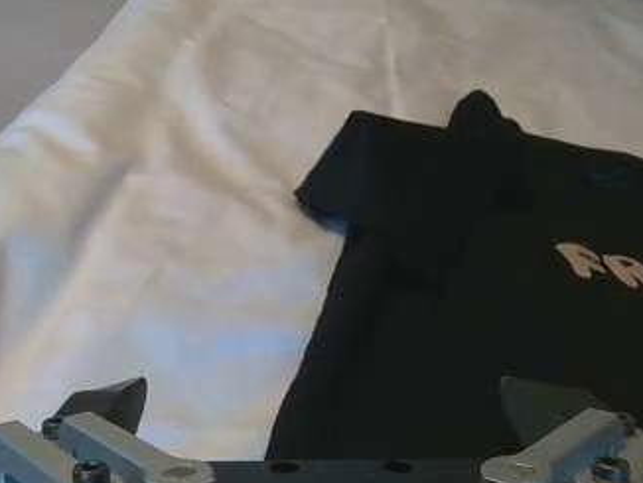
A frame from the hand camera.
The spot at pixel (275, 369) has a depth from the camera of 39 centimeters.
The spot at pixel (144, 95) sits 63 centimeters from the camera.
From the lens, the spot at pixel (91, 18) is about 127 centimeters away.
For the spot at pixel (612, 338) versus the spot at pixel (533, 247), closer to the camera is the spot at pixel (612, 338).
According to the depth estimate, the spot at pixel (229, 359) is 39 centimeters from the camera.
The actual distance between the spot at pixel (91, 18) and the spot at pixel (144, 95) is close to 73 centimeters.
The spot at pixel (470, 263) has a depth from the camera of 50 centimeters.
